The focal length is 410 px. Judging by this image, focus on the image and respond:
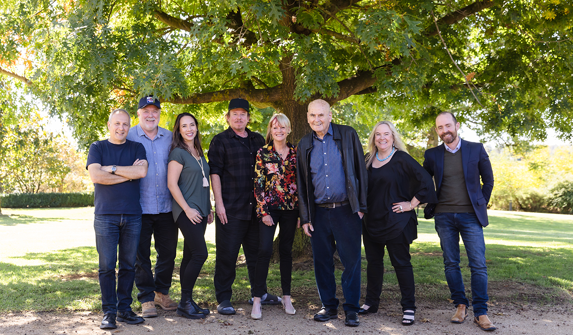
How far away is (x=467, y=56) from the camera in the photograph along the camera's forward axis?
28.7ft

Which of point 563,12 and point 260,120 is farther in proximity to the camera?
point 260,120

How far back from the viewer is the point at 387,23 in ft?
15.9

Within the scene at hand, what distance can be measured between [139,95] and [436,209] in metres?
4.48

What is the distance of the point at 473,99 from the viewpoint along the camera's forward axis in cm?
695

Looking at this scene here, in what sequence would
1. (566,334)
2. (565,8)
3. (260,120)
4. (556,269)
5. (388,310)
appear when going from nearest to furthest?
1. (566,334)
2. (388,310)
3. (565,8)
4. (556,269)
5. (260,120)

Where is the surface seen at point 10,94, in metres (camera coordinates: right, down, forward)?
(-6.85, -1.79, 10.23)

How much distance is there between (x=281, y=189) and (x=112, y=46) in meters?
3.11

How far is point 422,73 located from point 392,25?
1406mm

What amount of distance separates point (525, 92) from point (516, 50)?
828 millimetres

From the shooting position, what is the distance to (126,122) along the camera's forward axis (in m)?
4.33

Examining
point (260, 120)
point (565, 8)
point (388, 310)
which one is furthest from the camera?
point (260, 120)

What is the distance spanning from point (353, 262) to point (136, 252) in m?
2.32

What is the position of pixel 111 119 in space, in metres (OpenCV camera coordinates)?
(-1.81, -0.49, 4.29)

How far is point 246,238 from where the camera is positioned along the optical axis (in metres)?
4.92

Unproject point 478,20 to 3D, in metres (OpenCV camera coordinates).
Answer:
(3.43, -2.63, 7.38)

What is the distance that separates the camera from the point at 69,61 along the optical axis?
510 centimetres

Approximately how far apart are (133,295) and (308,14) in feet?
14.9

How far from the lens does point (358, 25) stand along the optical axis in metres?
5.08

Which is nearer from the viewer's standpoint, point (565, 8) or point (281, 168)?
point (281, 168)

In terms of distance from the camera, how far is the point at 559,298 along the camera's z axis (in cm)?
539

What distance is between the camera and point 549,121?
809 cm

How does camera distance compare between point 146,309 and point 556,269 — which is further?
point 556,269
